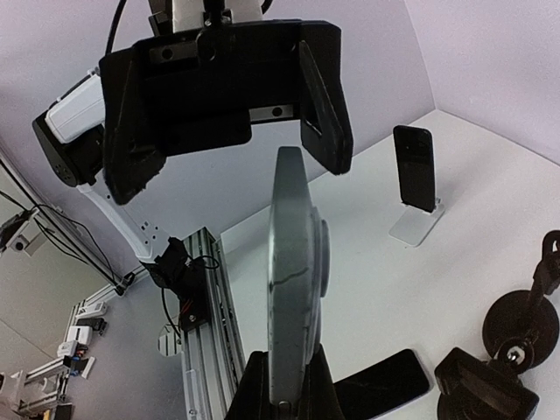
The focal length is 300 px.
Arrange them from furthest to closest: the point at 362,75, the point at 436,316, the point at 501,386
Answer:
the point at 362,75 > the point at 436,316 > the point at 501,386

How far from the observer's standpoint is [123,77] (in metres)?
0.108

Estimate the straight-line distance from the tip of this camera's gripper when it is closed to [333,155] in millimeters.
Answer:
75

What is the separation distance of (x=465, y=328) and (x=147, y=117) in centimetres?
43.1

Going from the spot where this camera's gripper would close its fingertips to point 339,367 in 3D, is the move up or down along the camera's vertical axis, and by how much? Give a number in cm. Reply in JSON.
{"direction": "down", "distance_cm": 17.3}

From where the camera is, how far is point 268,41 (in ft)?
0.436

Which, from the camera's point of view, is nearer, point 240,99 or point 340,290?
point 240,99

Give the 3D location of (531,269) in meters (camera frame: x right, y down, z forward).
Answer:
(0.383, 0.088, 0.327)

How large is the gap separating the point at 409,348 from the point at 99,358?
2.293 feet

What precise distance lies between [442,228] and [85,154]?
592 millimetres

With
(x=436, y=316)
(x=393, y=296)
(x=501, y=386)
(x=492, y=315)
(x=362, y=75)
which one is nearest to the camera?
(x=501, y=386)

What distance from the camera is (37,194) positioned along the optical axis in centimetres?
60.1

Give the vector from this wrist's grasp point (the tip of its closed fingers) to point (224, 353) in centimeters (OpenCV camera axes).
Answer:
(-8.6, 19.9, 38.9)

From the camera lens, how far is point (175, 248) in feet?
1.821

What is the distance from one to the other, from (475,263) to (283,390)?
0.453m

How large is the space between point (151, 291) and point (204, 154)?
1.237ft

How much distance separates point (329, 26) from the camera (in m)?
0.126

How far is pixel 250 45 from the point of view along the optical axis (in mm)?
133

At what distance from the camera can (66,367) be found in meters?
0.613

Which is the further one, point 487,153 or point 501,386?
point 487,153

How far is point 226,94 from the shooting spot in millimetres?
155

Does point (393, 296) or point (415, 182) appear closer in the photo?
point (393, 296)

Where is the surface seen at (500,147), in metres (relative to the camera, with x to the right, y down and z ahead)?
(0.501, -0.140, 0.528)

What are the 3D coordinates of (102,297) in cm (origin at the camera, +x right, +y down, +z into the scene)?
(-52.0, 26.3, 78.9)

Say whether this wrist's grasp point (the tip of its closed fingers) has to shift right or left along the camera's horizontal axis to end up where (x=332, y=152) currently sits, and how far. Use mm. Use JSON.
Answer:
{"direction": "right", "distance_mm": 21}

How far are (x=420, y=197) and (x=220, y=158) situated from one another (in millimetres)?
453

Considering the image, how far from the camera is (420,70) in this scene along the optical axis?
0.716 m
